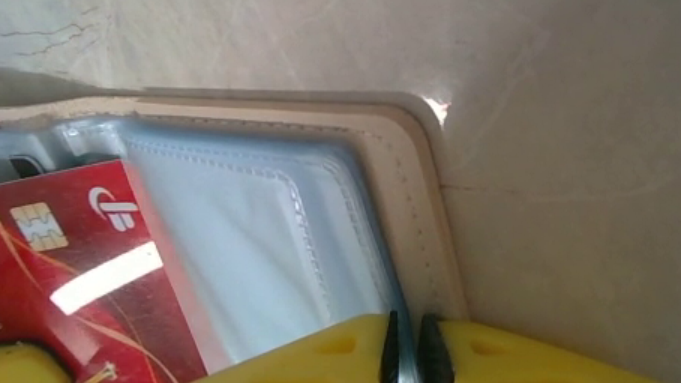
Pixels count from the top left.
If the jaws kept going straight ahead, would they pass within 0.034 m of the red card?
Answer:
No
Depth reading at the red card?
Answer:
I'd say 0.123 m.
